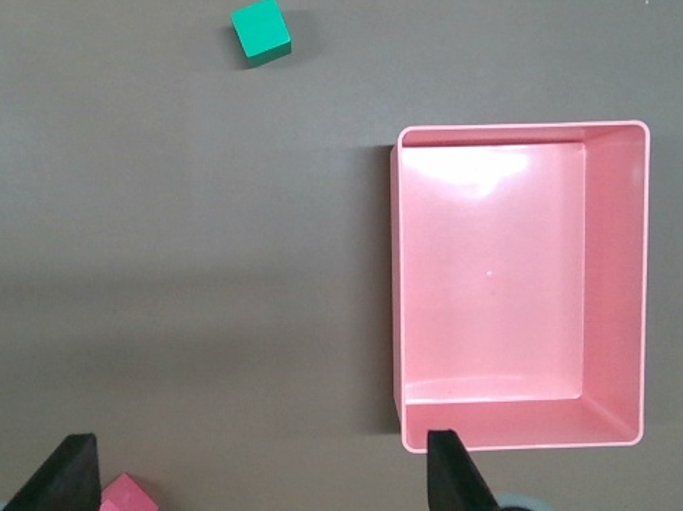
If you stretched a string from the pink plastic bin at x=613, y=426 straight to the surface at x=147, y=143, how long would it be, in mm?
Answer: 588 mm
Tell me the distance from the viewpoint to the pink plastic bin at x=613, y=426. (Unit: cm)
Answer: 60.9 cm
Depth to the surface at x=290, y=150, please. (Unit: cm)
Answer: 62.3 cm
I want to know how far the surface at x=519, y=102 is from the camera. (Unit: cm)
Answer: 63.4 cm
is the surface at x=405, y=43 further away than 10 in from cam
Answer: Yes
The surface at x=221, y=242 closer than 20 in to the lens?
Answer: No
